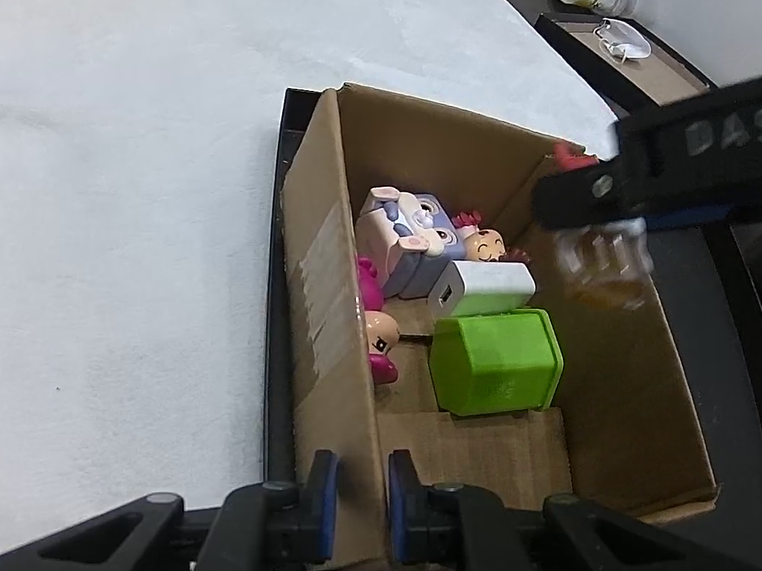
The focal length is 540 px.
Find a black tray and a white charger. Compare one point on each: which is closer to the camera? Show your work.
Black tray: at (750, 359), depth ≈ 38.2 cm
White charger: at (488, 288), depth ≈ 26.0 cm
Compare the depths: 26.0 < 38.2
Closer to the camera: white charger
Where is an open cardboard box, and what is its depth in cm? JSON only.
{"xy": [621, 373], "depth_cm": 23.8}
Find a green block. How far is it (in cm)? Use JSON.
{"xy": [495, 363], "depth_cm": 23.9}
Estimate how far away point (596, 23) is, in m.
0.70
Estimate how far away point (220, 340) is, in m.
0.26
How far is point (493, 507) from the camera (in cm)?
9.2
